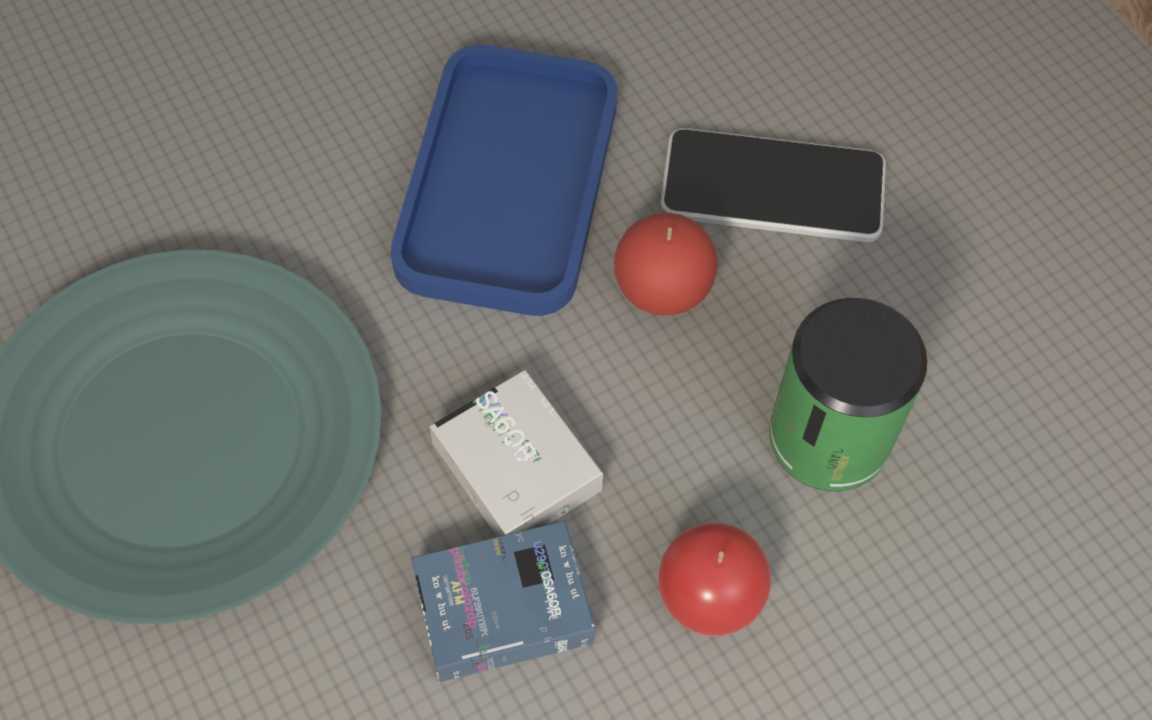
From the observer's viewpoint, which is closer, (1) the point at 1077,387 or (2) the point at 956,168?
(1) the point at 1077,387

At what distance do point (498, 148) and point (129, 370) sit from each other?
28.1cm

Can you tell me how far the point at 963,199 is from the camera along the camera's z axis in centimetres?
100.8

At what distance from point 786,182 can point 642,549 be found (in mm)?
274

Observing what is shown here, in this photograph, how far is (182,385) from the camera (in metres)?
0.931

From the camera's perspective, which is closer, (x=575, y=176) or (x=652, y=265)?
(x=652, y=265)

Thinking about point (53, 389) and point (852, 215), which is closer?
point (53, 389)

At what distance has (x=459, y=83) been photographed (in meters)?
1.044

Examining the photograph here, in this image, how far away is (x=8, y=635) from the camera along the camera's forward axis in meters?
0.860

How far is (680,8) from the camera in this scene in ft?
3.549

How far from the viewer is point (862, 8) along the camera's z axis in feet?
3.556

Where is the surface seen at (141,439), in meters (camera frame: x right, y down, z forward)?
(-0.262, 0.048, 0.914)

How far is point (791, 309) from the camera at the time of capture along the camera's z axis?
966 millimetres

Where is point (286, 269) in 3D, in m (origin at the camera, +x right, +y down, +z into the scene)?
(-0.182, -0.057, 0.952)

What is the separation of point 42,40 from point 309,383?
0.345 m

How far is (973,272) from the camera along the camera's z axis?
38.62 inches

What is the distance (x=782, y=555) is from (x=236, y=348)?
35.8 centimetres
